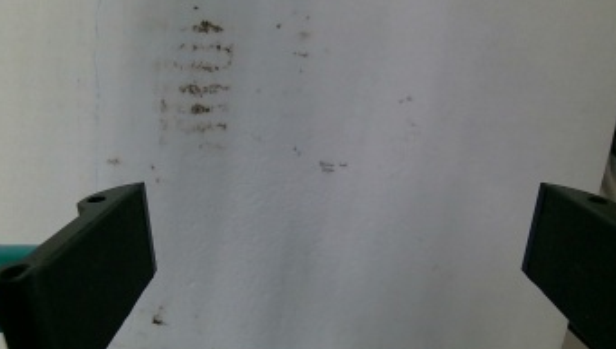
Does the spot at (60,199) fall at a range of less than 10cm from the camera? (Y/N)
N

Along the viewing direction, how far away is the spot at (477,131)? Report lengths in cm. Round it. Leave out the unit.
23

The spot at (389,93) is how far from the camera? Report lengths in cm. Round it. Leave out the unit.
23

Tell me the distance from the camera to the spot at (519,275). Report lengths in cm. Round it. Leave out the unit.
24

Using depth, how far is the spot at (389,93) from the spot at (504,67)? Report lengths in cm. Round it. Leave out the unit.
7

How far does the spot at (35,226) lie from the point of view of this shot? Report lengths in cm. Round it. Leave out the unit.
24

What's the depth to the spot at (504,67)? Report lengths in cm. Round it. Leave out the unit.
22

